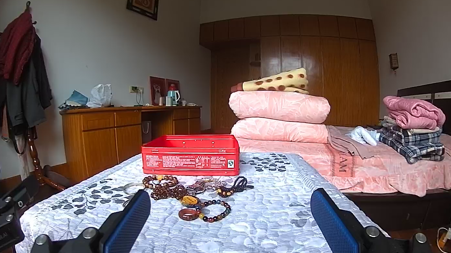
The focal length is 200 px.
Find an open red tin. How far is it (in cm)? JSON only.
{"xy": [191, 154], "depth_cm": 46.2}
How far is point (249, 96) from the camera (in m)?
1.27
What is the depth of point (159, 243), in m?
0.21
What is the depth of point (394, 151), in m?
0.89
